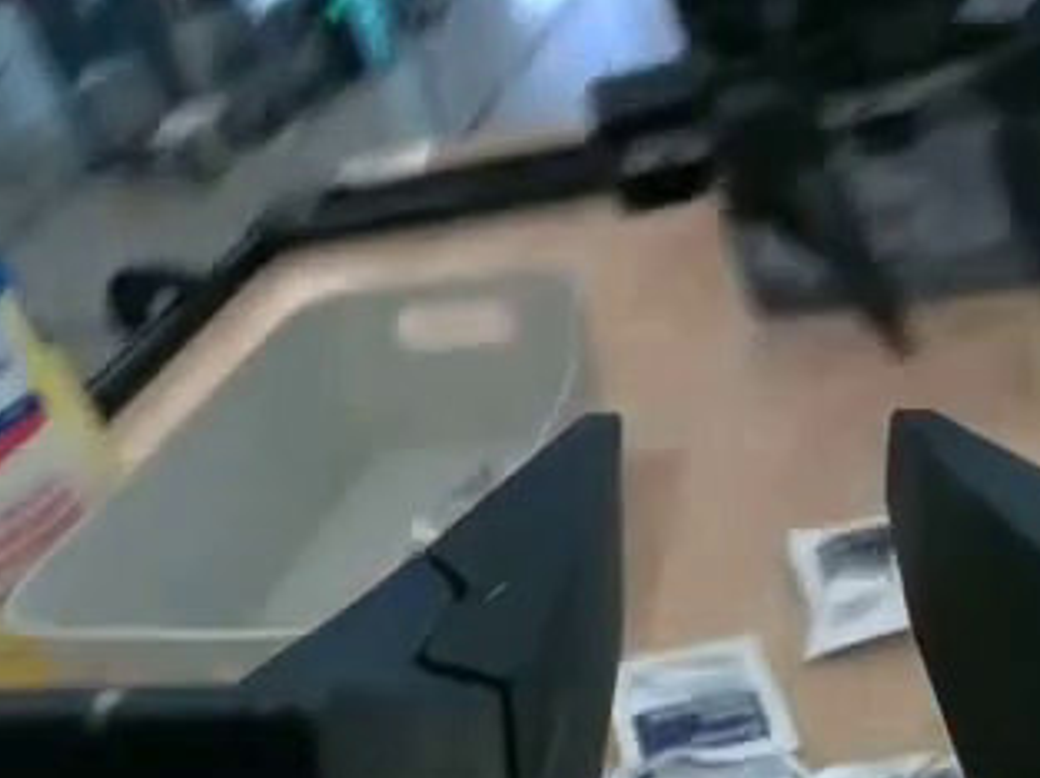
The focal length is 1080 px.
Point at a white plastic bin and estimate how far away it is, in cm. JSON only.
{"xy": [413, 384], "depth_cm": 46.1}
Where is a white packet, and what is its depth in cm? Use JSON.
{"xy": [842, 553], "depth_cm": 34.8}
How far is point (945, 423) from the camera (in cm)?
10.2
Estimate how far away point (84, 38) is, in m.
4.325
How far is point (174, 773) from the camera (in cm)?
3.6
